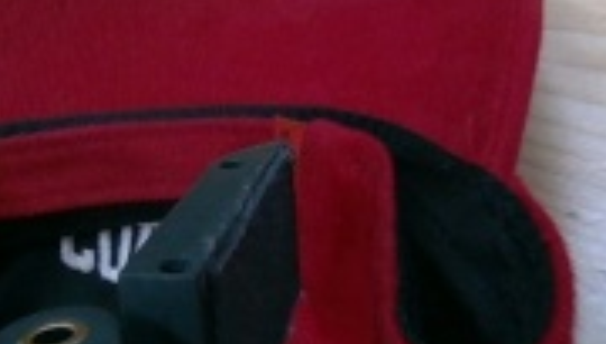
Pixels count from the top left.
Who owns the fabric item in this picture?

Can't tell from the photo.

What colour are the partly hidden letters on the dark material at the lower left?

White

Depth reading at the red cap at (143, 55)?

From where the picture was taken, the red cap at (143, 55) is about 22.1 cm away.

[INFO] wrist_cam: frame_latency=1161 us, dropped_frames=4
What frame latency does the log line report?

1161 us

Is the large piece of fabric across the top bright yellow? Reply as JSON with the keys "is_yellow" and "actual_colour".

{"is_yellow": false, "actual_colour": "red"}

